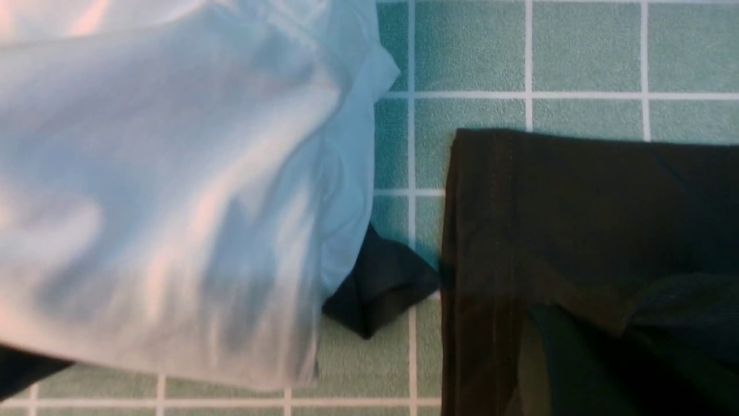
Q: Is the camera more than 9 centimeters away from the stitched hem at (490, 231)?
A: yes
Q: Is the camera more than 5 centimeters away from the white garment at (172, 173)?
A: yes
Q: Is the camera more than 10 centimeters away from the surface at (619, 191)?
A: yes
